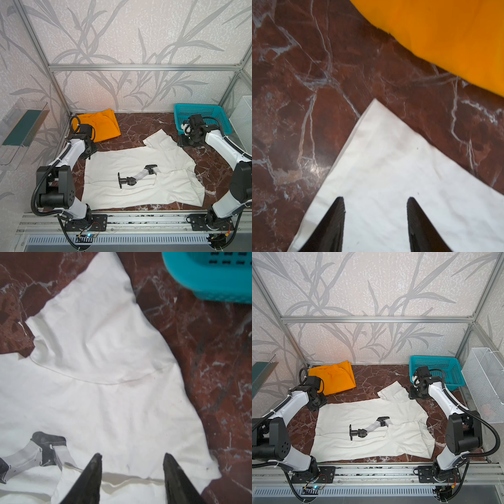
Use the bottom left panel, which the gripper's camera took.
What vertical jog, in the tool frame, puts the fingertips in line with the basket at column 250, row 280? up 3.9 inches
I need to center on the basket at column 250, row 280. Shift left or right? right
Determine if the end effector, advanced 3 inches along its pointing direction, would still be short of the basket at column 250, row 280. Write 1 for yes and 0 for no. 0
